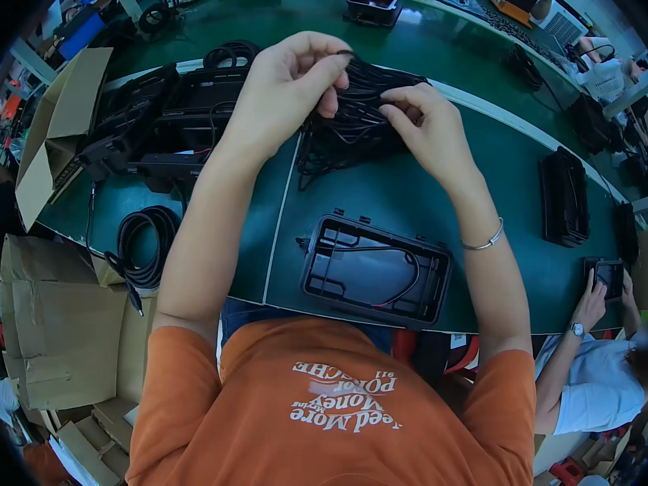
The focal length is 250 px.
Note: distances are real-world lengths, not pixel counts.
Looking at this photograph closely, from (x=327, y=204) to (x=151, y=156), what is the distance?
258 millimetres

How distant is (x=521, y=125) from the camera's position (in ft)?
1.136

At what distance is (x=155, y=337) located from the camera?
0.646ft

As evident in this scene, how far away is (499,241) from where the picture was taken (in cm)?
22.4

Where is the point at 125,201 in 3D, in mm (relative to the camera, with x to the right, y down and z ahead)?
(-383, -79, 358)

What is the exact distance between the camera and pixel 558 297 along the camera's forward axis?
32.0 cm

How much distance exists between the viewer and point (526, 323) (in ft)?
0.720

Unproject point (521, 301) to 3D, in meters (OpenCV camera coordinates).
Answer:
(0.236, 0.071, 0.221)

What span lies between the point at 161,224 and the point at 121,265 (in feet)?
0.349

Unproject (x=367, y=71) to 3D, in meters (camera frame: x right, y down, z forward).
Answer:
(0.064, -0.264, 0.310)

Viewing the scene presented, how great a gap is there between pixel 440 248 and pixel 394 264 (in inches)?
2.47

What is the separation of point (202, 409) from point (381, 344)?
0.416m

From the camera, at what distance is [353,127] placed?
0.321 m

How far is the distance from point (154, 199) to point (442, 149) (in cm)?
43.0

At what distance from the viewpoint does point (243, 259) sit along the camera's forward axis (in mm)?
351

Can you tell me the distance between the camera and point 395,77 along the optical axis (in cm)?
31.5

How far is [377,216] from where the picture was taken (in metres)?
0.352
